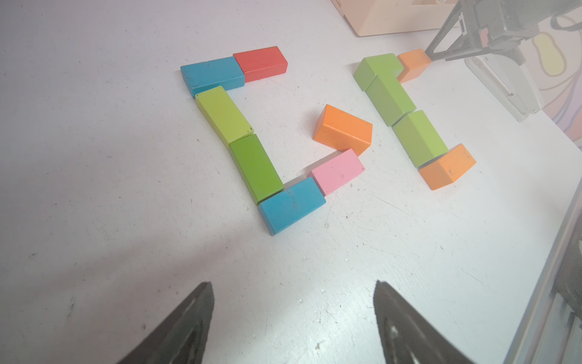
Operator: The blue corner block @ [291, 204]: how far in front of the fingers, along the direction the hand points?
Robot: About 0.095 metres.
